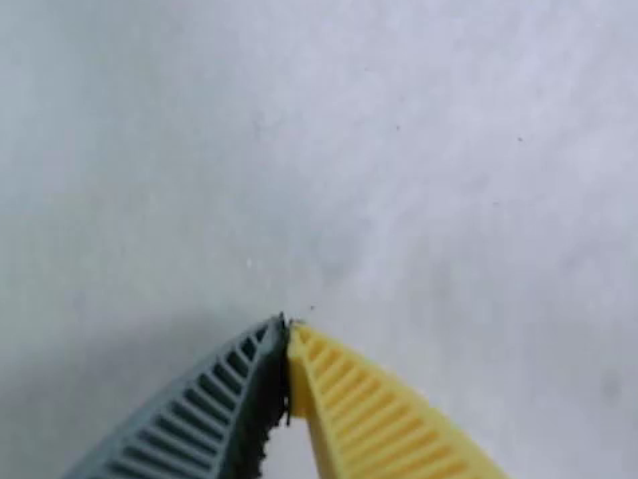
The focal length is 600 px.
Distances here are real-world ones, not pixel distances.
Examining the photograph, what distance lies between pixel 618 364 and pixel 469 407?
0.036 metres

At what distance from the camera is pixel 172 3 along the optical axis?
15.9 cm

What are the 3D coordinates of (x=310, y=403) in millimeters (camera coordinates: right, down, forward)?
(-2, 29, 110)

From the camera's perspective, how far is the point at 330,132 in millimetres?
153

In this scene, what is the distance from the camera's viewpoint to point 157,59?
0.156m

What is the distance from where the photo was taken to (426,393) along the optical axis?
0.466ft

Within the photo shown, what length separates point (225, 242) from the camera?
0.488 ft

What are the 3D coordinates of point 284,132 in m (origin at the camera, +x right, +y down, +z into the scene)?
(-0.009, -0.027, 0.153)

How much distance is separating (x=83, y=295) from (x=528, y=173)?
113 millimetres

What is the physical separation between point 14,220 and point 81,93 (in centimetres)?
3.6

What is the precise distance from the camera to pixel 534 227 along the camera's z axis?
0.148 m

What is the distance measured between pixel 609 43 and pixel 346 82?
0.069m

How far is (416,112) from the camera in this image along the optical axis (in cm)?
15.3

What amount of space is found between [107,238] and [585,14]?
0.135 m

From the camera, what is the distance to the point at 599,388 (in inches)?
5.58

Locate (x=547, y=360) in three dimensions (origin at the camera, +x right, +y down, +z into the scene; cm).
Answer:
(5.4, 2.8, 14.3)

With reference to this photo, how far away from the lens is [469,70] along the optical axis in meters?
0.155

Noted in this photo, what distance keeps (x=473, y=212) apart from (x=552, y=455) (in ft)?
0.191
